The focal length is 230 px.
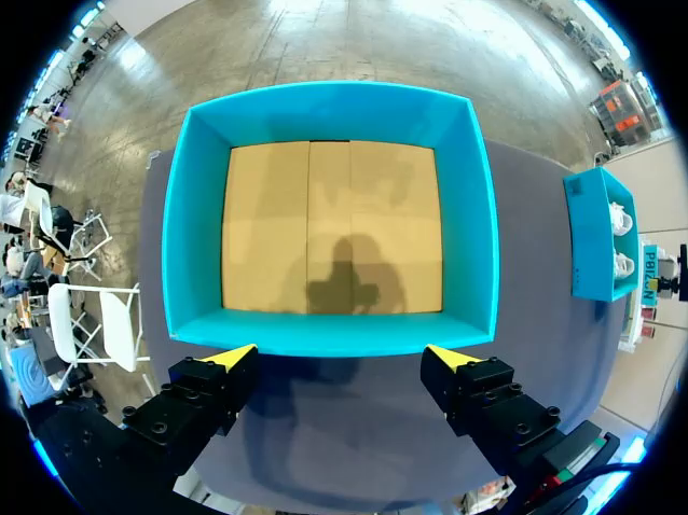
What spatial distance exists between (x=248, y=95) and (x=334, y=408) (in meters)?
0.494

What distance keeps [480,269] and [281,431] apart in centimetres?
43.6

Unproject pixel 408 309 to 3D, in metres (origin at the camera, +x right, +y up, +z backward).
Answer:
(0.099, -0.081, -0.337)

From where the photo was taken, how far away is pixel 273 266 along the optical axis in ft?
1.105

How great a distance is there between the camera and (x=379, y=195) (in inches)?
13.39

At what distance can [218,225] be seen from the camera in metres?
0.326

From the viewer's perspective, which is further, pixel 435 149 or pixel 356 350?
pixel 435 149

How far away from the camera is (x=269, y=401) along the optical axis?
0.334 metres

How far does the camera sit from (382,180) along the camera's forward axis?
34.1 centimetres

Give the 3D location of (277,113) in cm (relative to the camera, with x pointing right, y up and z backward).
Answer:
(-9.1, 19.9, -26.0)

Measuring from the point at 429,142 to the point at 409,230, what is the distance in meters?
0.156

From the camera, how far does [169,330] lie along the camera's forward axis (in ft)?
0.648

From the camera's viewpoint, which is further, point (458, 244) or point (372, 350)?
point (458, 244)

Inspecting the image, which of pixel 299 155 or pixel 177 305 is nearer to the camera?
pixel 177 305

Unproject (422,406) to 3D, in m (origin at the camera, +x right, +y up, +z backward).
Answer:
(0.145, -0.275, -0.338)

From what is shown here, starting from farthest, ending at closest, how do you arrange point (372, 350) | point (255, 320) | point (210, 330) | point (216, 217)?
1. point (216, 217)
2. point (255, 320)
3. point (210, 330)
4. point (372, 350)

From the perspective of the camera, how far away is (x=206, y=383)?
0.200 feet

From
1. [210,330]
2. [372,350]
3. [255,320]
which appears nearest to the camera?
[372,350]

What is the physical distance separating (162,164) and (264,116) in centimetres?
28.2

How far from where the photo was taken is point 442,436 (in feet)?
1.104

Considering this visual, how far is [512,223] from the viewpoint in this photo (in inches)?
13.70

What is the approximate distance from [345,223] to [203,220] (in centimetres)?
21.2

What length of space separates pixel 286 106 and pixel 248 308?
305mm
